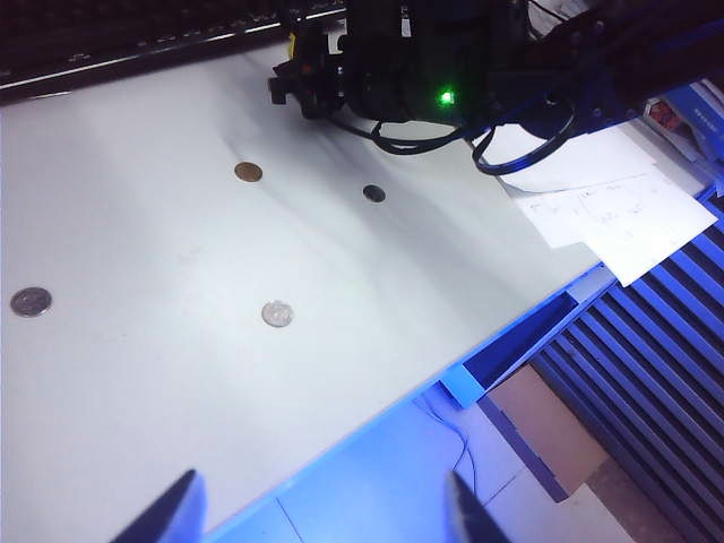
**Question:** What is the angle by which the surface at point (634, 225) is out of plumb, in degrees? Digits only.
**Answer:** 89

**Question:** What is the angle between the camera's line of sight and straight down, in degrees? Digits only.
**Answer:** 42

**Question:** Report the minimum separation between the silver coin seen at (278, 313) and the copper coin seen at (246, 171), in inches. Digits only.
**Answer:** 4.3

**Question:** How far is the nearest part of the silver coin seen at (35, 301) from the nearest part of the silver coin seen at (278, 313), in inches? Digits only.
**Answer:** 4.4

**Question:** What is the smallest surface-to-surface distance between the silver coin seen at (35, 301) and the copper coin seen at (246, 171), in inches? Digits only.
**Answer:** 5.9

